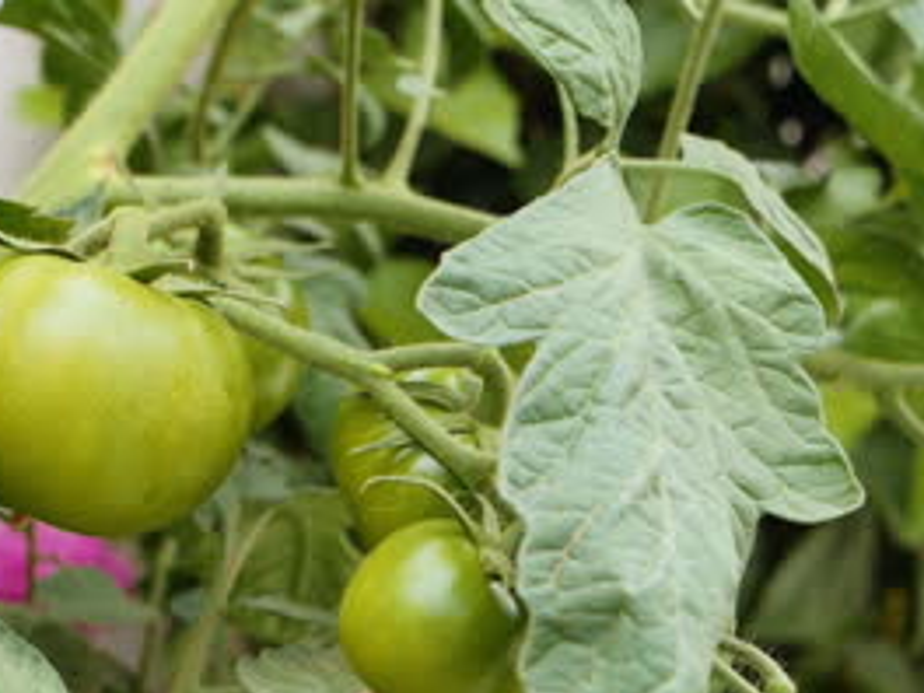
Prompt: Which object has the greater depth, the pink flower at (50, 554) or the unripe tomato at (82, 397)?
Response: pink flower

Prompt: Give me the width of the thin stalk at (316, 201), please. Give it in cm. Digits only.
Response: 0.9

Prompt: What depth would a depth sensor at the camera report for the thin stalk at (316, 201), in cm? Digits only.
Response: 62.1

